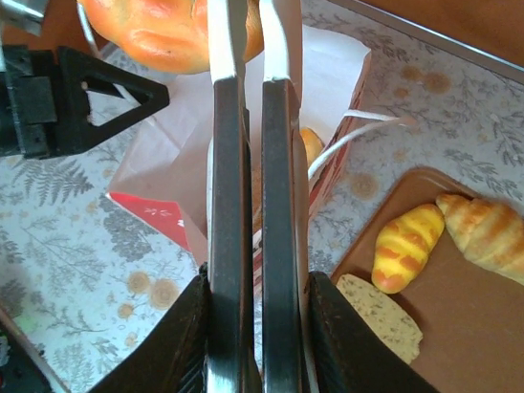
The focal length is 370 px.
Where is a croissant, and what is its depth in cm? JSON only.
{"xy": [491, 235], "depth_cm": 40.8}
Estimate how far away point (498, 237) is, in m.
0.41
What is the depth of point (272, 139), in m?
0.09
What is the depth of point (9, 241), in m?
0.56
